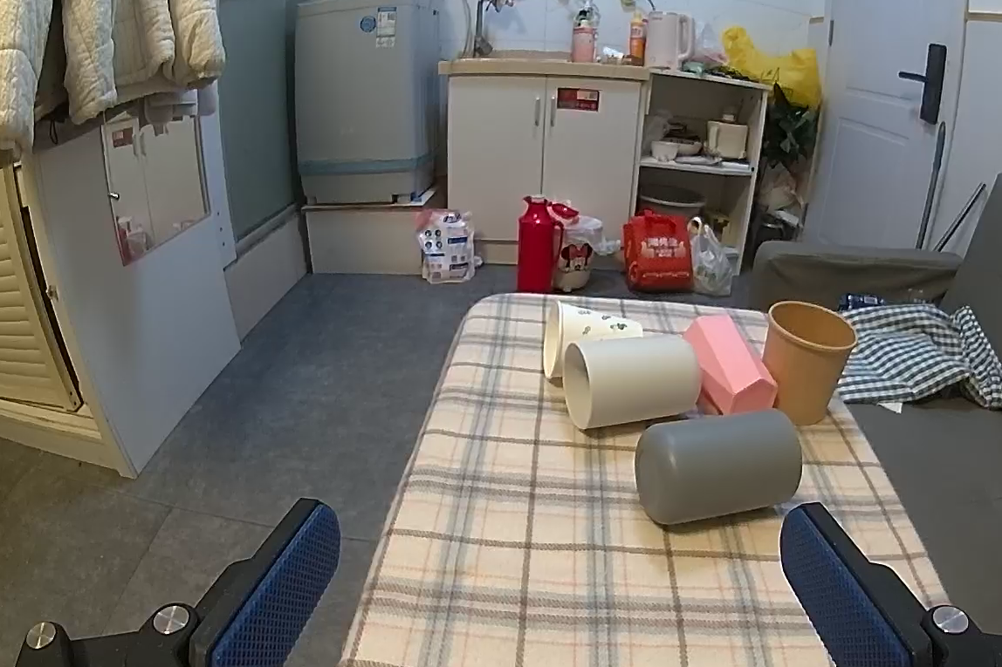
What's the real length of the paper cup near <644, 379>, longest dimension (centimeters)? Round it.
~12 centimeters
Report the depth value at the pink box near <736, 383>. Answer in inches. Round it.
~17 inches
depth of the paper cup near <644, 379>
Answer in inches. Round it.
~17 inches
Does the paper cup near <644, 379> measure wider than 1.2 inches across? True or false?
true
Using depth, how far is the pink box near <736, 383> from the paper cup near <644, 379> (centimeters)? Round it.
~9 centimeters
